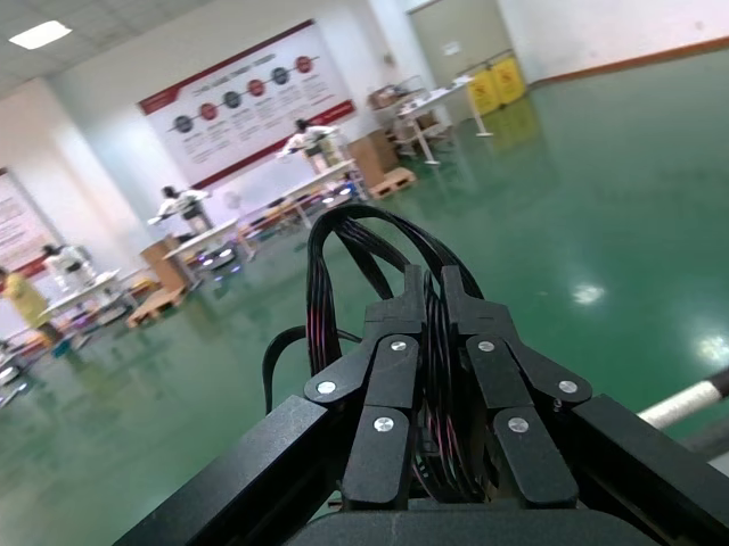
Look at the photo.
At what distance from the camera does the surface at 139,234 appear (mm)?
It's about 8743 mm away.

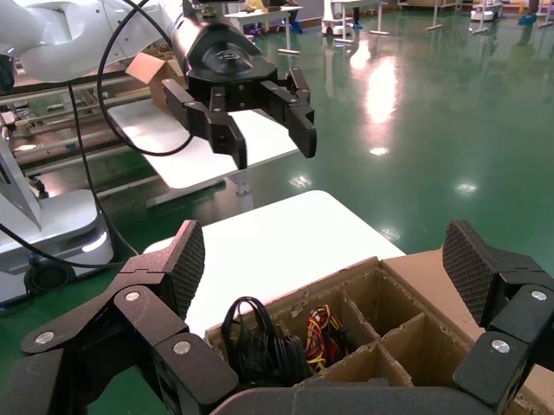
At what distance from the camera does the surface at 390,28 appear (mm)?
It's about 7099 mm away.

